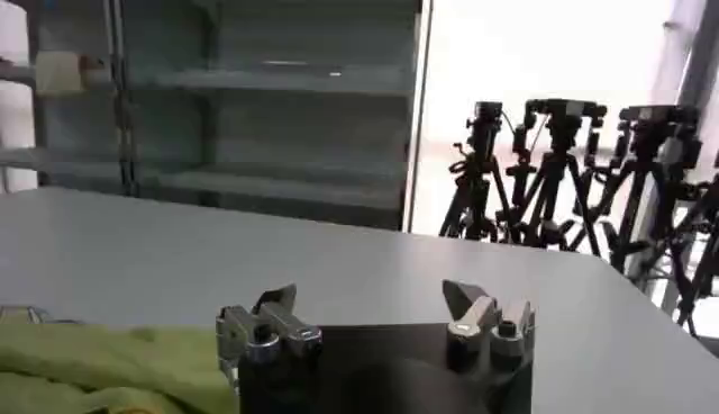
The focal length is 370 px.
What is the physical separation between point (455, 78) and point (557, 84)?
1.415 ft

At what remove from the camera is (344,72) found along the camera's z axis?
60.53 inches

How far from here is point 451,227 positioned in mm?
1284

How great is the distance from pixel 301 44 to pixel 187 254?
126.5 cm

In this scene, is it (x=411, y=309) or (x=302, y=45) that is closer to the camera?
(x=411, y=309)

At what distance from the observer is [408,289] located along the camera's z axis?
0.47 m

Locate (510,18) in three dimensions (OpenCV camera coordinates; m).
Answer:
(0.603, -0.802, 1.518)

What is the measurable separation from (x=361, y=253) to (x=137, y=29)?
1195 mm

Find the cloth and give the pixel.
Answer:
(114, 366)

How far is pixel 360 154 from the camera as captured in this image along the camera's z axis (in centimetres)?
157.3

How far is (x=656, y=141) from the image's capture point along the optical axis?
1.19 m

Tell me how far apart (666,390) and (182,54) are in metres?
1.69

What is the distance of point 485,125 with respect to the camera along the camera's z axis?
120.8 cm

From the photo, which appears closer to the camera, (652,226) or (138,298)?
(138,298)

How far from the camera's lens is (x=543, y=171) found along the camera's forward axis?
1.27 m

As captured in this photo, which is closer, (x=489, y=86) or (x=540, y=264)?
(x=540, y=264)

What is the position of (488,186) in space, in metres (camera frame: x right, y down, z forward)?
(0.392, -0.088, 1.174)

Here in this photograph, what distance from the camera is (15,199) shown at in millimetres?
755
